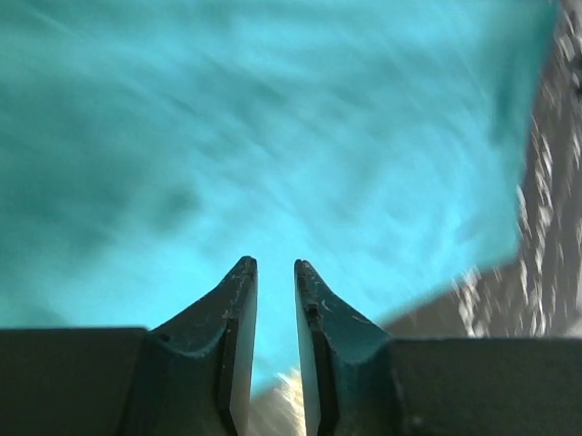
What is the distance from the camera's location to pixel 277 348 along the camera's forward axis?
25.5 cm

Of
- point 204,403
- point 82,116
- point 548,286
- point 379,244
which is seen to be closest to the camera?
point 204,403

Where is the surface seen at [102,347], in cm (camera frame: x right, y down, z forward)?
(-1.6, 1.1, 3.3)

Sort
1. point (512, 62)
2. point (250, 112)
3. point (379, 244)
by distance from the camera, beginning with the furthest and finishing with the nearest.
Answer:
point (512, 62), point (379, 244), point (250, 112)

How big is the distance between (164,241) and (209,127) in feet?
0.20

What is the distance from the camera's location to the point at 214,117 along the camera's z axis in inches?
7.76

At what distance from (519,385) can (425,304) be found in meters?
0.33

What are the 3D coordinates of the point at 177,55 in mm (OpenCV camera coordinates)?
(-52, -74, 180)

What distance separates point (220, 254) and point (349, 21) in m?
0.15

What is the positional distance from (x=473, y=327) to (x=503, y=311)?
2.32 inches

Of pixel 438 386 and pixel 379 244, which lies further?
pixel 379 244

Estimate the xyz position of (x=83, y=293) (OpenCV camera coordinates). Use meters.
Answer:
(-0.095, 0.035, 0.179)

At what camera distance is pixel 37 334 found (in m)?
0.03

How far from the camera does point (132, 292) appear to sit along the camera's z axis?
0.631 ft

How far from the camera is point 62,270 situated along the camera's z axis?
17.2cm

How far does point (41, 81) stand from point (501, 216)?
38.5 centimetres

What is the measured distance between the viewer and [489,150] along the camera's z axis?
1.140ft

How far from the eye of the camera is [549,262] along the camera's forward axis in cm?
48.0

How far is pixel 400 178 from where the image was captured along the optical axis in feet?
0.94

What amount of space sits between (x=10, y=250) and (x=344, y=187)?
0.18 m

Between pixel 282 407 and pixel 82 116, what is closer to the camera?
pixel 82 116

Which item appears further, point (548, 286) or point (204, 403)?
point (548, 286)

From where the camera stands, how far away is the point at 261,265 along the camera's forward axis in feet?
0.77
